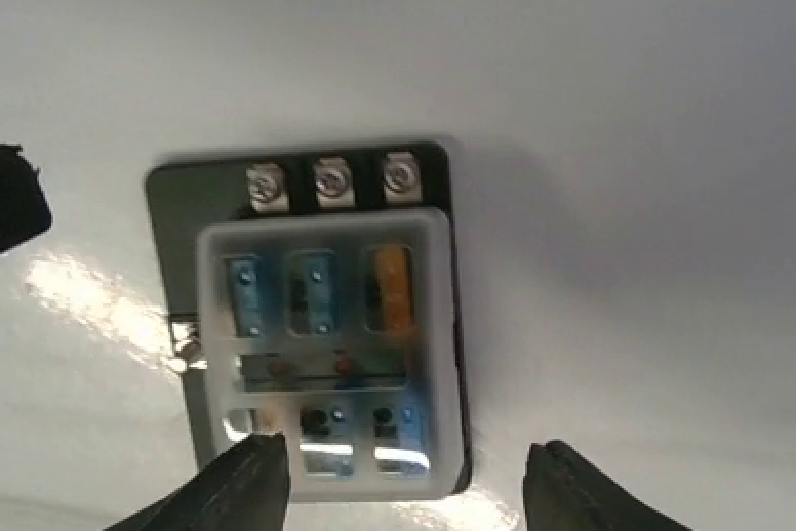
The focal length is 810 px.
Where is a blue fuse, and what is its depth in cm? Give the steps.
Location: (243, 271)
Edge pixels: (242, 259), (252, 336)
Size in the image = sqrt((252 - 242)^2 + (336 - 259)^2) = 78 px
Physical size ≈ 1.6 cm
Depth = focal length * physical size / size in the image = 810 * 1.6 / 78 = 16.6 cm
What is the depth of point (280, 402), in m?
0.173
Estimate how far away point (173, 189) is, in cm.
18.7
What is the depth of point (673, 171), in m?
0.176
